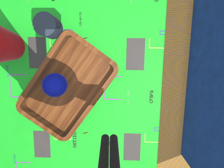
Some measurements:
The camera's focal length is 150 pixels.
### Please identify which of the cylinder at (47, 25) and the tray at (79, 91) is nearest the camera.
the cylinder

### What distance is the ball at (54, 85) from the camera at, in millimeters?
around 233 millimeters

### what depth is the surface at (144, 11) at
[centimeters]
around 25.4 centimeters

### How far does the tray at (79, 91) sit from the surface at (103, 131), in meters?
around 0.086 meters

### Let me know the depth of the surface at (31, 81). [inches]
around 10.0 inches

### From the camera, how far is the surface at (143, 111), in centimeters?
around 27.7 centimeters

